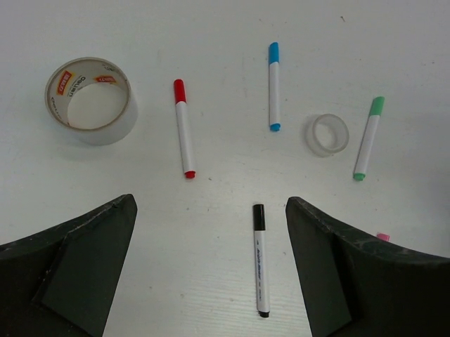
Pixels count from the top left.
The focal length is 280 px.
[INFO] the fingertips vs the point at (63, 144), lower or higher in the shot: lower
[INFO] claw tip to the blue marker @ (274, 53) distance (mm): 286
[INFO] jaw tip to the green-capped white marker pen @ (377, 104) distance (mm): 328
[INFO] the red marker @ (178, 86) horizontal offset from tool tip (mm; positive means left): +46
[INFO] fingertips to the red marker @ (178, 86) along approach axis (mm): 211
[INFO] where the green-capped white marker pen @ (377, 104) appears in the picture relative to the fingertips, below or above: above
